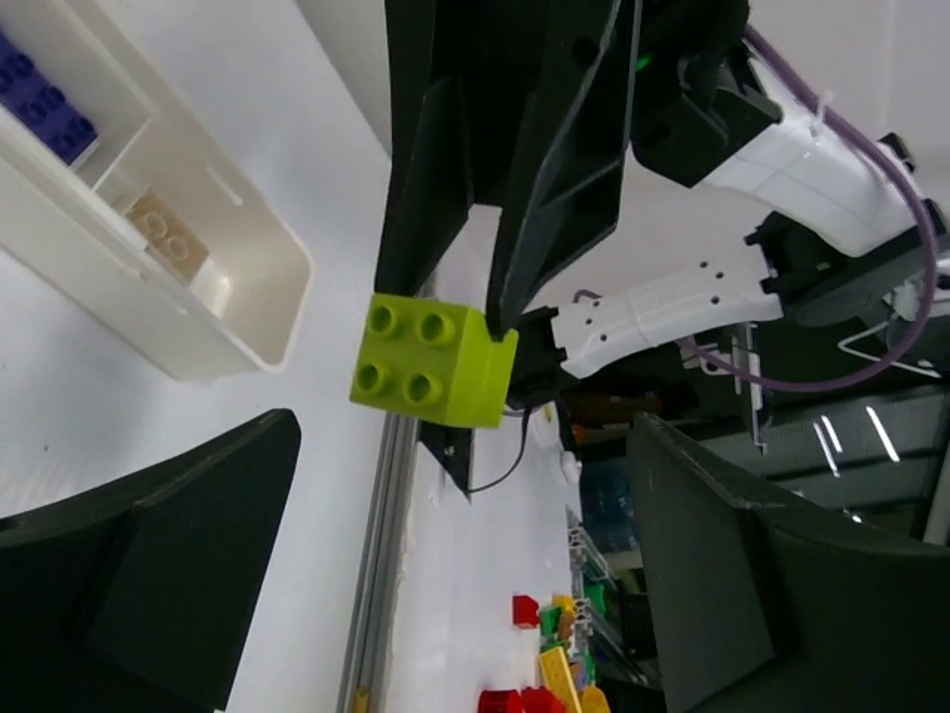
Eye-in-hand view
To slide the purple-blue lego at pixel column 27, row 95 until it touches the yellow-green lego at pixel column 431, row 364, which way, right or left, must the purple-blue lego at pixel column 27, row 95 be pushed as seen in the image?
Answer:
right
Which direction, right or left, should a viewer glance to move from the purple-blue lego at pixel column 27, row 95 over to the yellow-green lego at pixel column 431, row 364 in this picture?
Answer:
right
Which has less clearance from the photo's bottom edge, the purple-blue lego at pixel column 27, row 95 or the yellow-green lego at pixel column 431, row 364?
Answer:
the yellow-green lego
